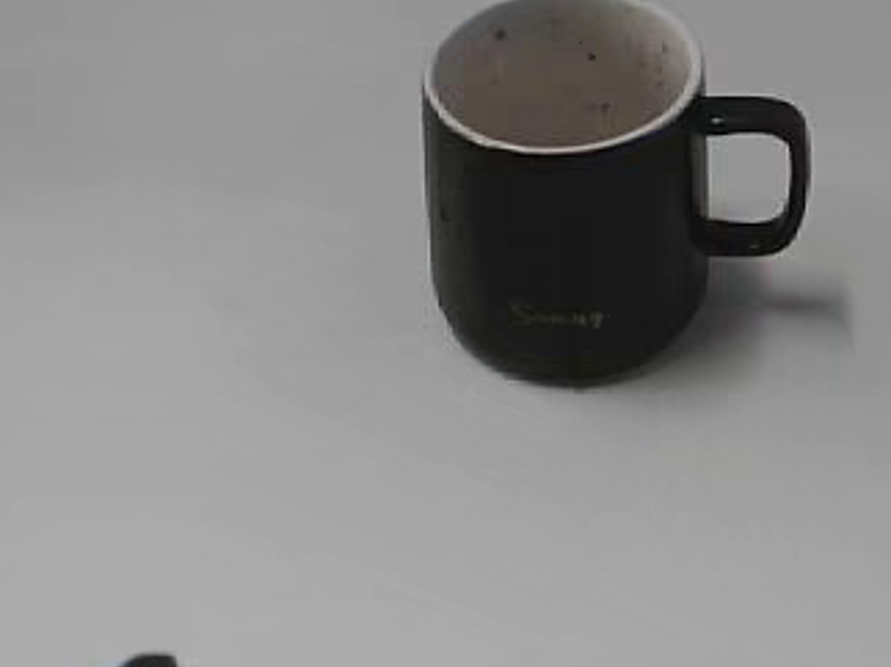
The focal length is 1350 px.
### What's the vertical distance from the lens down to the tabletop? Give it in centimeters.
32.2 cm.

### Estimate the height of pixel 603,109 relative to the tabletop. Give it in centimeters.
4.6 cm.

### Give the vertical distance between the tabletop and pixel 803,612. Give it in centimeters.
0.0 cm.

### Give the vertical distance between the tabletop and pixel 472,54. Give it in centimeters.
7.8 cm.

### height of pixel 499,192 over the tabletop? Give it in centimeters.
7.4 cm.

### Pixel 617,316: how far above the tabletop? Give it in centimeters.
3.0 cm.

